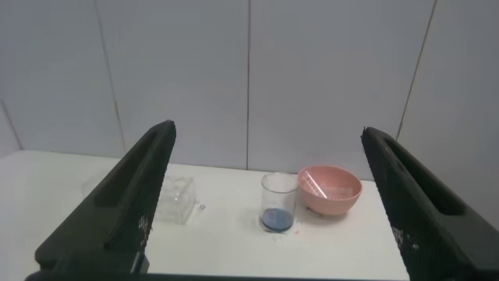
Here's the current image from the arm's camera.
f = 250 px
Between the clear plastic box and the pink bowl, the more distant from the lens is the pink bowl.
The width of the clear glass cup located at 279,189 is 6.9 cm.
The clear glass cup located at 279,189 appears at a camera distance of 59.2 cm.
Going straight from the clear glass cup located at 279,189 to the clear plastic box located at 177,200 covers 23.2 cm.
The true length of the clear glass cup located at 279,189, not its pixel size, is 13.4 cm.
